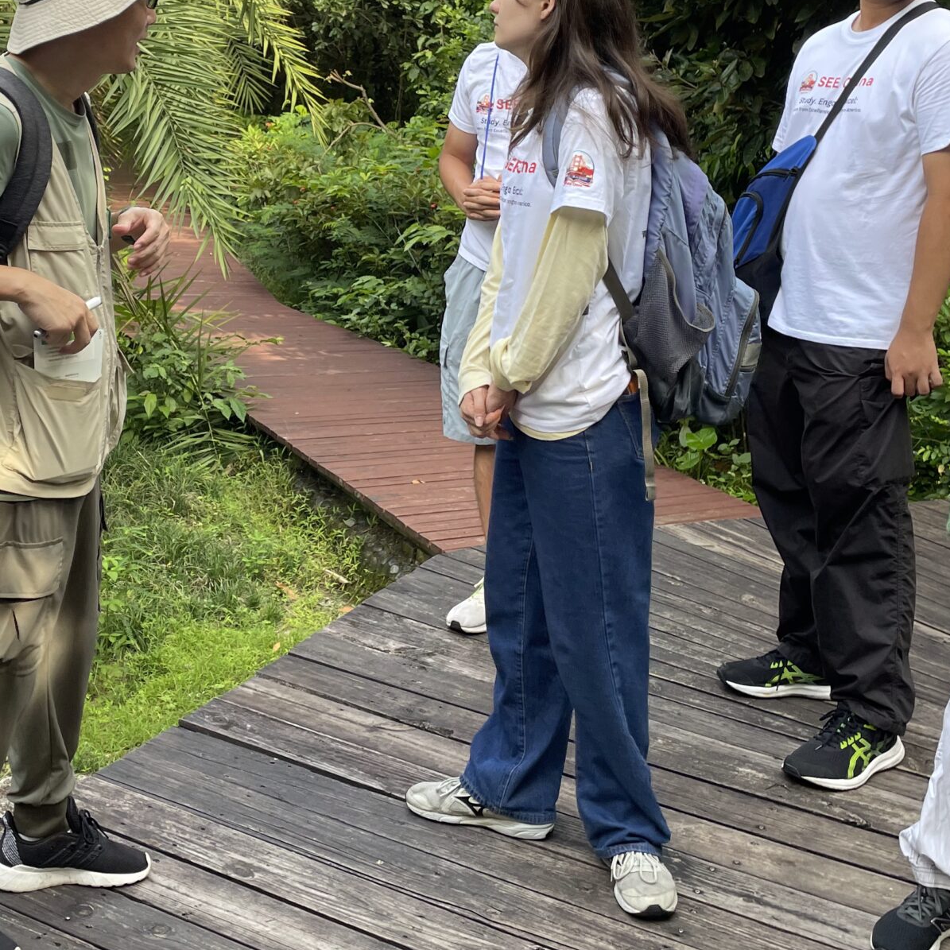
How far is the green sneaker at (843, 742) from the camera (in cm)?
318.6
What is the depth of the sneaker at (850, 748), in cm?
318.6
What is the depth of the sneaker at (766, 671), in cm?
342.8
